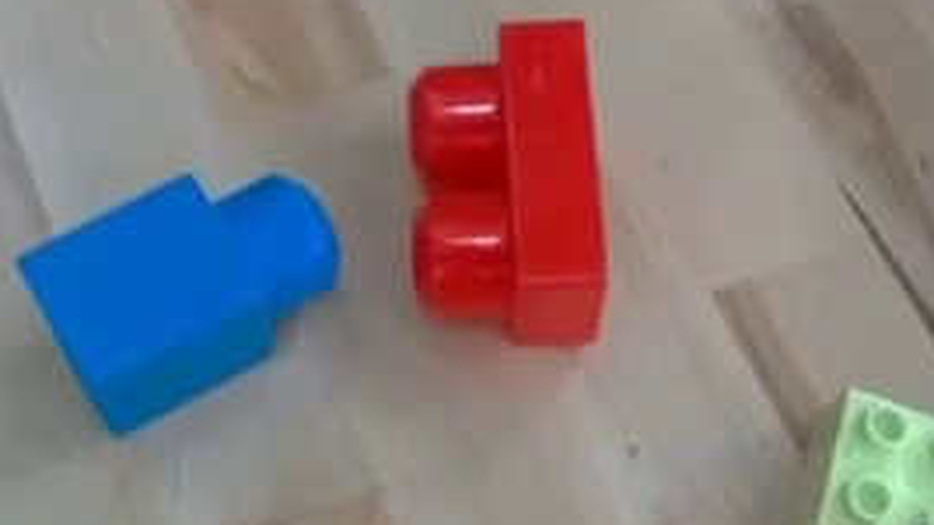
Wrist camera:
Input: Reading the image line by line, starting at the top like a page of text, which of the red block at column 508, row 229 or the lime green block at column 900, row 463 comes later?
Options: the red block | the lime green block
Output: the lime green block
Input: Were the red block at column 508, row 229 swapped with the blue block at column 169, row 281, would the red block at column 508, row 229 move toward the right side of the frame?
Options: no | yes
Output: no
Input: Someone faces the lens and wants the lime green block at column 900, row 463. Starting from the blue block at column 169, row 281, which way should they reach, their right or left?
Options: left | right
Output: left
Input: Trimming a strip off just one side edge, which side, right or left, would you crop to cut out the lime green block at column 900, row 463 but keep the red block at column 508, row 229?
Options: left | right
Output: right
